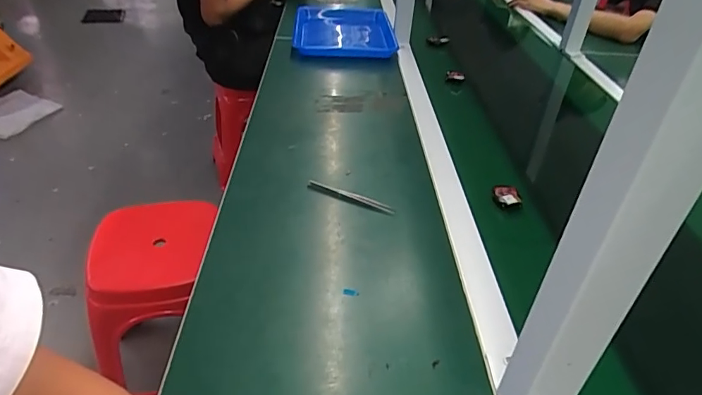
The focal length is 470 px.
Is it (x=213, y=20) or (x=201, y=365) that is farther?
(x=213, y=20)

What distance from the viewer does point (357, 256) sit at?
22.49 inches

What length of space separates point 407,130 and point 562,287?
495 millimetres

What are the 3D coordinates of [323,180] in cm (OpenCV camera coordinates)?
(-4.0, -2.4, 67.9)

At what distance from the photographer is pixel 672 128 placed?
22.8cm

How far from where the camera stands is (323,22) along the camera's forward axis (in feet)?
4.083

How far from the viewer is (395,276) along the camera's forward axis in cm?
54.0

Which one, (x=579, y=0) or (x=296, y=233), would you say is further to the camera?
(x=579, y=0)

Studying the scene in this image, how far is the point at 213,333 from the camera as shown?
0.467m

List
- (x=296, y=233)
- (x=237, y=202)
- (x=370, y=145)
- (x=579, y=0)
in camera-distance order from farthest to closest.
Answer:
(x=579, y=0) > (x=370, y=145) > (x=237, y=202) > (x=296, y=233)

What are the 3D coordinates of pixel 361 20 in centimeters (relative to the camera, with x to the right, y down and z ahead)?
(2.8, -48.4, 128.9)

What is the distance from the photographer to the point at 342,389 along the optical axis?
426mm

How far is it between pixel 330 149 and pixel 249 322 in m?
0.341

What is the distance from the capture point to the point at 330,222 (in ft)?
1.974

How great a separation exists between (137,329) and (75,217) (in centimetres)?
68.6

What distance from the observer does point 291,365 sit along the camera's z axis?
17.47 inches

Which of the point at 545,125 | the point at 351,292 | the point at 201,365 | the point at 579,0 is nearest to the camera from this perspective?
the point at 201,365

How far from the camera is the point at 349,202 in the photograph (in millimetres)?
648

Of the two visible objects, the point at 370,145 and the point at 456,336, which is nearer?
the point at 456,336

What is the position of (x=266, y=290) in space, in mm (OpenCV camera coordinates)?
(-92, 101, 512)

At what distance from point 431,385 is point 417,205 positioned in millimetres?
251

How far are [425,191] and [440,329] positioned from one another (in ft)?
0.703

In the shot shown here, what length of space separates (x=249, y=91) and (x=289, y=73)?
540mm
